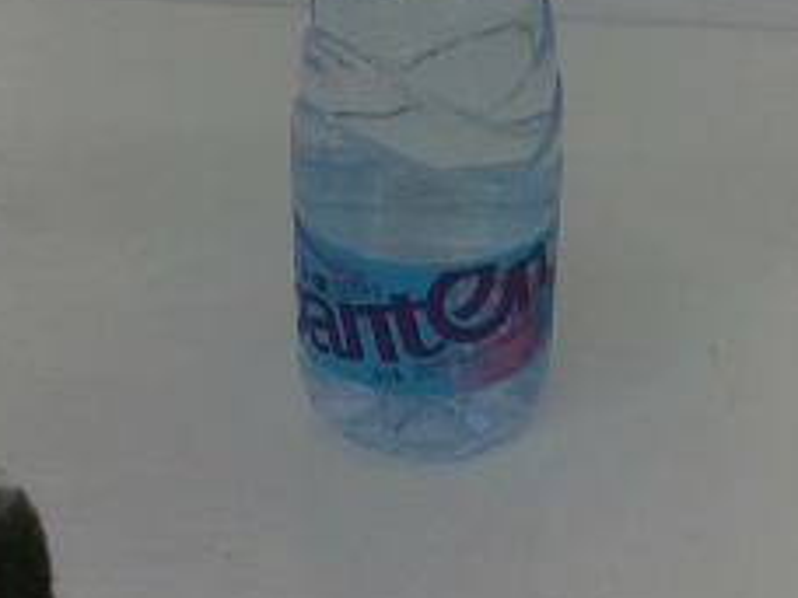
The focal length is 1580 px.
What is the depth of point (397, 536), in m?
0.369
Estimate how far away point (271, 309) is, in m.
0.448
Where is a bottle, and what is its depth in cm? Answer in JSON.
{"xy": [428, 113], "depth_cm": 34.3}
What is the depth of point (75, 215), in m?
0.489
